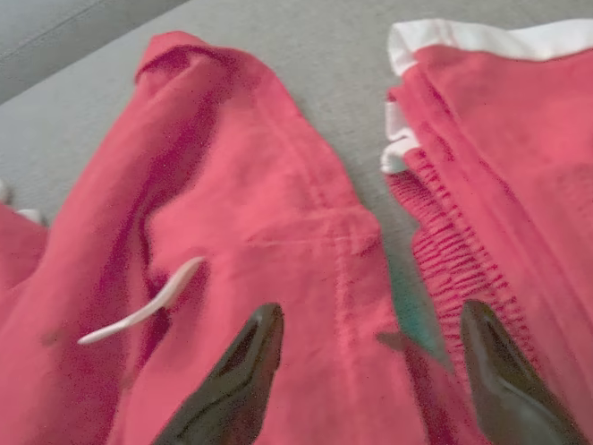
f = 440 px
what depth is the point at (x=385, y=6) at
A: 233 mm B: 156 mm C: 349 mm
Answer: A
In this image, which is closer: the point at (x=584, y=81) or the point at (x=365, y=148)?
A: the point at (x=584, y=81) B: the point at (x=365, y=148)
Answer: A
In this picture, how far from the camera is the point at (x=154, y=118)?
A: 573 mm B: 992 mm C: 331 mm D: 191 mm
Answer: D
